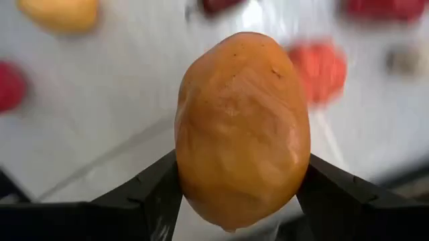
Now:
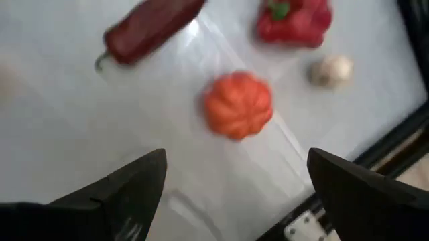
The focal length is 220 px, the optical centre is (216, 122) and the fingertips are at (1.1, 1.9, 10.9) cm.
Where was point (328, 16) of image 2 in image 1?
out of view
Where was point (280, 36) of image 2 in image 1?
[372, 11]
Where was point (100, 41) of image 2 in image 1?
out of view
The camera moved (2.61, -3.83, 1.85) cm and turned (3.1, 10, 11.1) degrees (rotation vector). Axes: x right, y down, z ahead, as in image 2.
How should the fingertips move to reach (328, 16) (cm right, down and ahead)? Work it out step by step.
Same point in image 1: out of view, so can't triangulate
Depth by eye ~ 23.7 cm
Right of the camera ~ 12.2 cm
Down from the camera ~ -11.6 cm
From the fingertips = (right, down, depth) - fingertips = (12.2, -11.6, 23.7) - (1.1, 1.9, 10.9) = (11.1, -13.5, 12.8) cm
Between the fingers? no
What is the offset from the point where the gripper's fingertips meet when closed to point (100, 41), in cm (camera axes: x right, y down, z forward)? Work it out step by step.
Same point in image 1: out of view, so can't triangulate
Depth by eye ~ 23.7 cm
Right of the camera = (x - centre x) * depth / focal length = (100 - 216) * 23.7 / 220 = -12.5 cm
Down from the camera = (y - centre y) * depth / focal length = (41 - 122) * 23.7 / 220 = -8.7 cm
From the fingertips = (right, down, depth) - fingertips = (-12.5, -8.7, 23.7) - (1.1, 1.9, 10.9) = (-13.6, -10.6, 12.8) cm
Between the fingers? no
